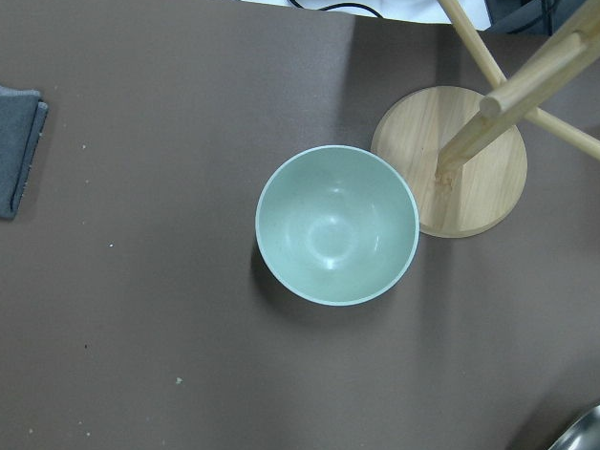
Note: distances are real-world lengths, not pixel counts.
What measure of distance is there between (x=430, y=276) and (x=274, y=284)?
14.5 centimetres

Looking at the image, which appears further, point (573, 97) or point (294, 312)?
point (573, 97)

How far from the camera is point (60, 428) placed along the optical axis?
38.2 centimetres

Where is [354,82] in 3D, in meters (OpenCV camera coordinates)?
(0.055, -0.143, 0.444)

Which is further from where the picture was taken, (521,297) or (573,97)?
(573,97)

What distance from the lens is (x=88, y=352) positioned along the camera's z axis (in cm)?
39.3

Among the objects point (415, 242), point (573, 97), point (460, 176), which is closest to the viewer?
point (415, 242)

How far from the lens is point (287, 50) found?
449 millimetres

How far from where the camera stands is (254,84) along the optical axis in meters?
0.442

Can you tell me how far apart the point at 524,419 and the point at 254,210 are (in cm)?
30.5

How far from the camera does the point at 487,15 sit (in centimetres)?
56.9

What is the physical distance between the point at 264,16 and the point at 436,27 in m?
0.179

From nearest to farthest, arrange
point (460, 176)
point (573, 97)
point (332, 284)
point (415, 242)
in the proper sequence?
point (415, 242), point (332, 284), point (460, 176), point (573, 97)

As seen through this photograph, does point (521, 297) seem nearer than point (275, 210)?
No

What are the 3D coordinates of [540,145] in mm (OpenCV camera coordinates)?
(237, -78, 436)

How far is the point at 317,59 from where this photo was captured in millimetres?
448

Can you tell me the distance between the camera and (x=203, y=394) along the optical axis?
1.275 feet

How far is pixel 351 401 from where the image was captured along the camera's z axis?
1.279 ft

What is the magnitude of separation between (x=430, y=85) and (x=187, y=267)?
0.298 meters

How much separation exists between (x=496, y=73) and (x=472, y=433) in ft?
0.981

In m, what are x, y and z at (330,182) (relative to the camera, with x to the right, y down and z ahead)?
(0.027, -0.038, 0.401)

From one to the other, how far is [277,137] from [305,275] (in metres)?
0.141

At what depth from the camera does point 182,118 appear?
0.434 meters
